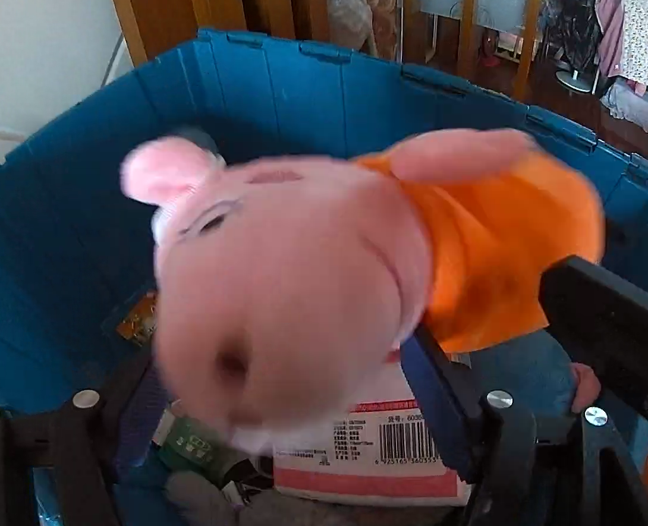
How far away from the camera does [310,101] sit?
37.5 cm

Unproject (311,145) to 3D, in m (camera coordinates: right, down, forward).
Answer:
(-0.013, -0.140, 0.420)

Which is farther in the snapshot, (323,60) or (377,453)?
(323,60)

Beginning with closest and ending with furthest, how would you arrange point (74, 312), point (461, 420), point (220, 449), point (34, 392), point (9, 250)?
point (461, 420) < point (34, 392) < point (220, 449) < point (9, 250) < point (74, 312)

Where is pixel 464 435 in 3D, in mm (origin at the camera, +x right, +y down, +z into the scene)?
(32, 38, 70)

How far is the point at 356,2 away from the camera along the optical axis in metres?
0.763

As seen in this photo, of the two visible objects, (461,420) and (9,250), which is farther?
(9,250)

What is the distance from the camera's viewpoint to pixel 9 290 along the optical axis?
0.230 metres

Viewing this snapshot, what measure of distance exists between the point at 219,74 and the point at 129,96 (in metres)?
0.126

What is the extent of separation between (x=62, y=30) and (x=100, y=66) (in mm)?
110

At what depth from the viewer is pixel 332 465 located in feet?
0.563

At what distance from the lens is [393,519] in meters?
0.174

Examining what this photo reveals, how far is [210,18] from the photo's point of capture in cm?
51.7

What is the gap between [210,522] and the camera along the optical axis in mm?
166

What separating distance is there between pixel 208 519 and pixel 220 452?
0.213 feet

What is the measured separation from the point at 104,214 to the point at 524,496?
20.02 inches

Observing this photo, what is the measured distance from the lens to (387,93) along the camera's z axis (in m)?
0.309

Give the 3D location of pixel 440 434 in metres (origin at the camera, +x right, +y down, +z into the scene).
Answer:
(0.030, 0.043, 0.081)

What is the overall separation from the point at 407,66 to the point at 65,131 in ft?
1.247

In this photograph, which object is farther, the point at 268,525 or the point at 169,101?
the point at 169,101

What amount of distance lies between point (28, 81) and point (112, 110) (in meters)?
0.237

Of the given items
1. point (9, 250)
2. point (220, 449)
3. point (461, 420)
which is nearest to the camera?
point (461, 420)

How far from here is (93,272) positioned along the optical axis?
44.5 centimetres
